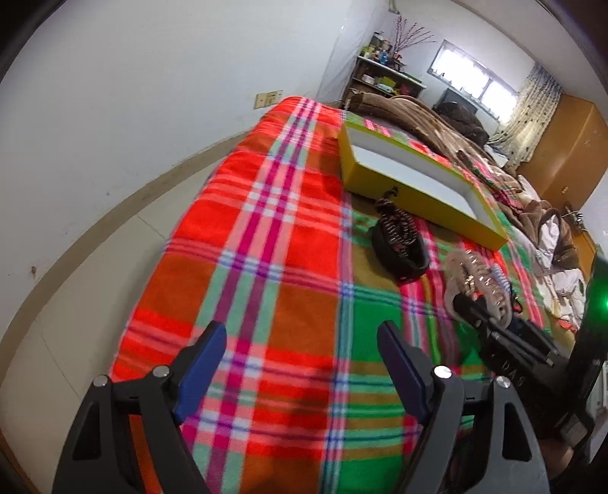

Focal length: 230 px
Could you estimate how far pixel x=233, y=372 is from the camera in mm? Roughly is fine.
That's 110 millimeters.
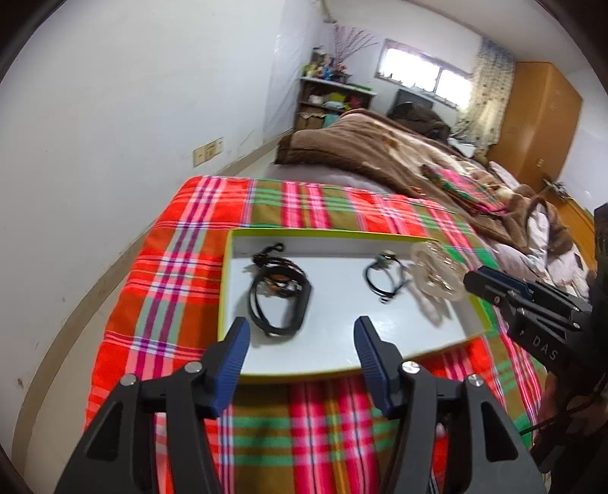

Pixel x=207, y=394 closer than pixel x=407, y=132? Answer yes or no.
yes
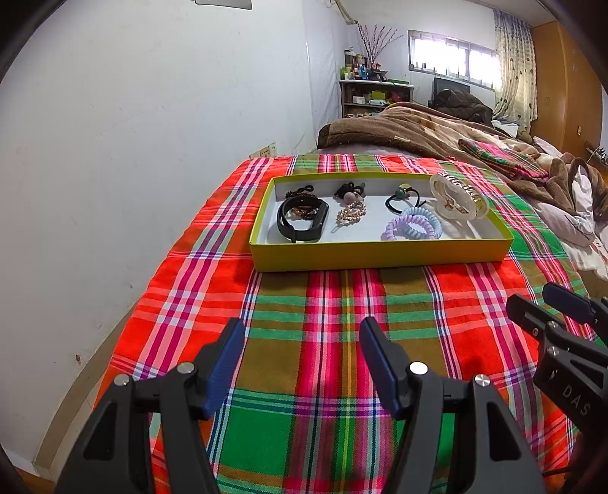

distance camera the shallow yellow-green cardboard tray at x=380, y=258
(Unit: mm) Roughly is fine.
Approximately 196 millimeters.
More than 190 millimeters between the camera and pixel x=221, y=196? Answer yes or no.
yes
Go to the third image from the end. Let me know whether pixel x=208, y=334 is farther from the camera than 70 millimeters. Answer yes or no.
yes
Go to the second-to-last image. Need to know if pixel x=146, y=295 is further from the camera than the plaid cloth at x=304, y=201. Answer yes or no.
no
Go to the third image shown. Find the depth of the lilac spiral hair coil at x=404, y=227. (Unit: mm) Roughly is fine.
It's 234 millimeters away.
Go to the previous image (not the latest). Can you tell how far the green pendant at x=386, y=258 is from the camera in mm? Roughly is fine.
Roughly 271 millimeters.
